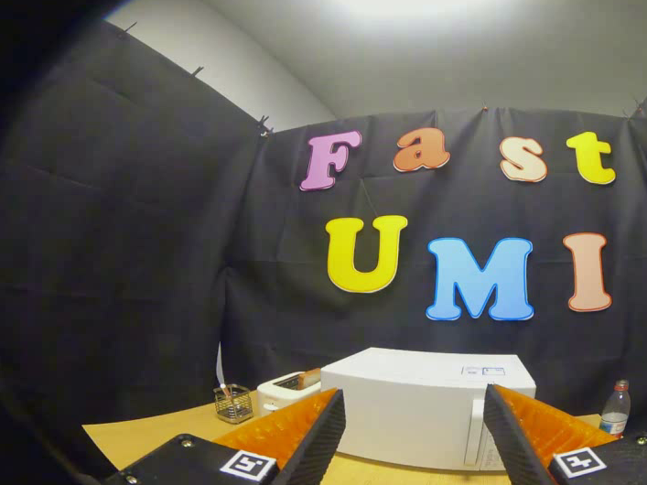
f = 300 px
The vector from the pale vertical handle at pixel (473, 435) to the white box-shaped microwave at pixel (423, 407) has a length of 10.3 cm.
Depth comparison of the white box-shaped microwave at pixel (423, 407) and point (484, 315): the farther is point (484, 315).
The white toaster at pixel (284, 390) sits 57.4 cm from the camera.
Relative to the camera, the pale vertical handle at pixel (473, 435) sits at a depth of 34.0 cm.
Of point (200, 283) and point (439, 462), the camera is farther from point (200, 283).
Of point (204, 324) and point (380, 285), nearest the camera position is point (380, 285).
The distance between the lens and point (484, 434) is 33.8 cm.
